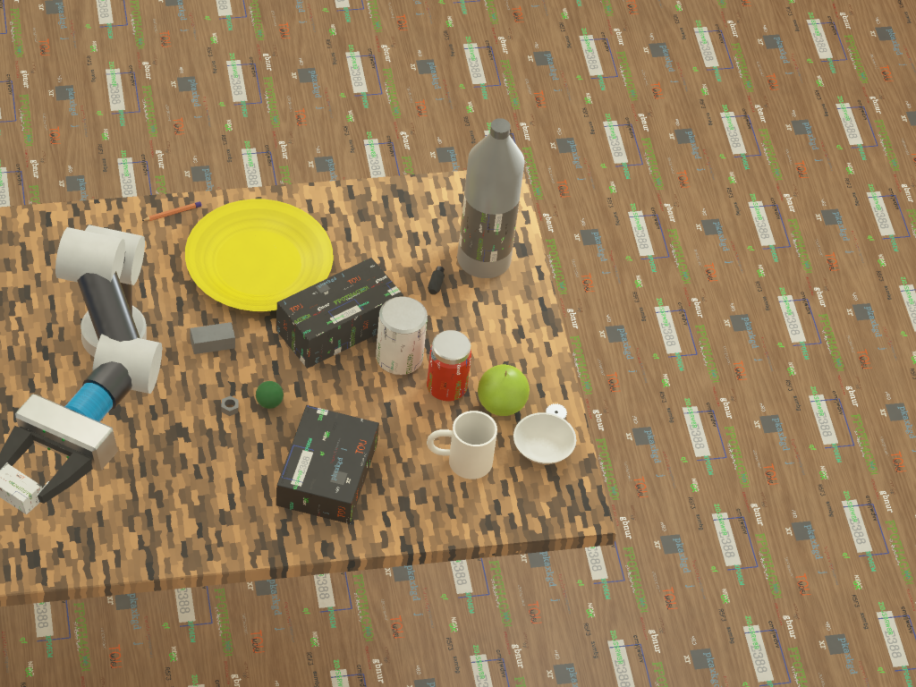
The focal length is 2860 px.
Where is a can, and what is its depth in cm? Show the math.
Position in the image: (401, 335)
Edge pixels: (397, 374), (405, 297)
Apparent size = √((405 - 397)² + (374 - 297)²) = 77 px
Real size ≈ 12.5 cm
Distance from the camera = focal length · real size / apparent size = 2860 · 12.5 / 77 = 464.3 cm
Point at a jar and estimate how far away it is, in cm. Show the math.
Position in the image: (449, 365)
Edge pixels: (445, 400), (453, 330)
Apparent size = √((453 - 445)² + (400 - 330)²) = 70 px
Real size ≈ 11.5 cm
Distance from the camera = focal length · real size / apparent size = 2860 · 11.5 / 70 = 469.9 cm
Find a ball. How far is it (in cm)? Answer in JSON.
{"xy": [269, 394], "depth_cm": 437.0}
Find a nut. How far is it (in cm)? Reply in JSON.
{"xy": [232, 402], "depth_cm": 439.5}
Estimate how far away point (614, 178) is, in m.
5.727
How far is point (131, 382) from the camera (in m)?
4.112
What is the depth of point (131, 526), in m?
4.244
